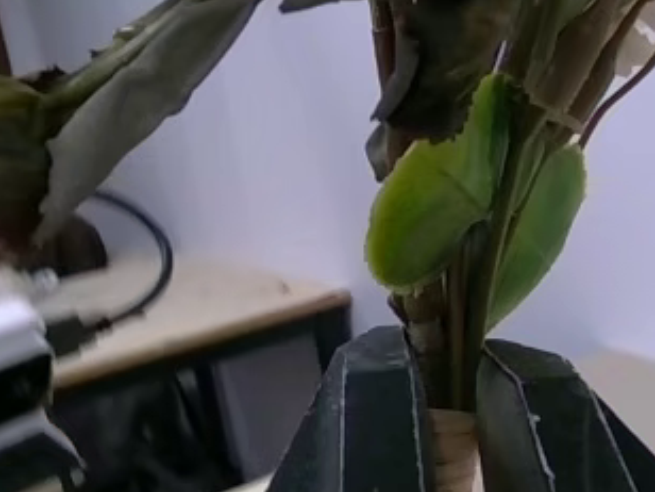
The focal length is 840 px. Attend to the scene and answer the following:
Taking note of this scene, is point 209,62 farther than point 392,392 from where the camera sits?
Yes

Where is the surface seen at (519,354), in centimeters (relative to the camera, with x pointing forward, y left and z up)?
(9.4, -2.2, -1.2)

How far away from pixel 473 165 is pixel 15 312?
269 millimetres

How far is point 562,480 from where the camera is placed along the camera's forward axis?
6.7 cm

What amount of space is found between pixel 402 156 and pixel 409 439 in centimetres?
3.3

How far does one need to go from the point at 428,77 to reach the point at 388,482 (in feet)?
0.15

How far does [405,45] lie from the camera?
0.09 m

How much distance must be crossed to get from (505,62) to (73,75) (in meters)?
0.05

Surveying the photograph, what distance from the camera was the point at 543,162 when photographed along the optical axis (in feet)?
0.32

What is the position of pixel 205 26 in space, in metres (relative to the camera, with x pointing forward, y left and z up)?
(0.105, 0.015, 0.027)

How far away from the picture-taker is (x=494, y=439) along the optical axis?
8.2 centimetres

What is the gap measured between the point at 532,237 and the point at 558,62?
2.0 centimetres

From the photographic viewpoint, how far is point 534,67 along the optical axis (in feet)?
0.30

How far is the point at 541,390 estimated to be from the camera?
0.08 metres

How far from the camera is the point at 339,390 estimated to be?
3.20 inches

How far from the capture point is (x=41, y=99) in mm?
102

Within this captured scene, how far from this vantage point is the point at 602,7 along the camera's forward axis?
0.09m

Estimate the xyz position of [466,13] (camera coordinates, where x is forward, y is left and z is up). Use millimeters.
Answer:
(91, -15, 25)
